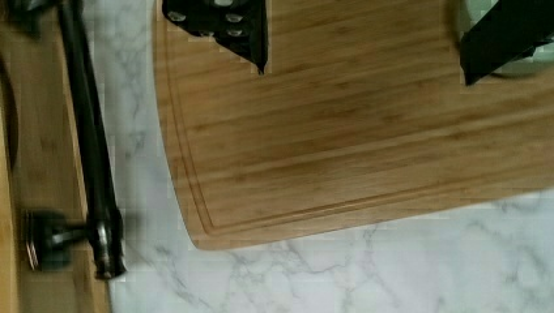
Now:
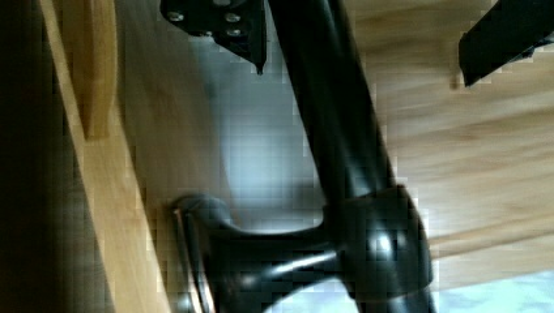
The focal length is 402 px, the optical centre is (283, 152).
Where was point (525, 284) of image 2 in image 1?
[273, 253]
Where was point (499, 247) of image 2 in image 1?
[252, 231]
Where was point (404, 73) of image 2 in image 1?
[213, 150]
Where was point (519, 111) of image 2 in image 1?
[264, 168]
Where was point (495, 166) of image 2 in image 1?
[252, 193]
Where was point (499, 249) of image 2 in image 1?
[252, 232]
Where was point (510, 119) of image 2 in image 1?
[260, 171]
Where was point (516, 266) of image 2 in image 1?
[260, 240]
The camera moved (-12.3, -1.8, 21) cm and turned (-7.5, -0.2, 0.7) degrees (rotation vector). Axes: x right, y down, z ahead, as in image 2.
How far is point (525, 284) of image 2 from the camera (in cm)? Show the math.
Match in image 1: (273, 253)
Lens distortion: small
Without the rotation = (273, 253) rotated by (7.5, 0.2, -0.7) degrees = (276, 199)
Shift in x = 276 - 525 = -249 px
Pixels from centre = 276 - 283 = -7 px
Depth = (focal length × move right - pixels from centre × move ahead) / shift = (402 × (-12.3) - (-7) × 21) / (-249) = (-4944.6 - (-147)) / (-249) = -4797.6 / (-249) = 19.3 cm
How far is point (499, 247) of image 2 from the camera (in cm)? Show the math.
Match in image 1: (252, 231)
Lens distortion: small
Without the rotation = (252, 231) rotated by (7.5, 0.2, -0.7) degrees = (255, 178)
Shift in x = 255 - 499 = -244 px
Pixels from centre = 255 - 283 = -28 px
Depth = (focal length × move right - pixels from centre × move ahead) / shift = (402 × (-12.3) - (-28) × 21) / (-244) = (-4944.6 - (-588)) / (-244) = -4356.6 / (-244) = 17.9 cm
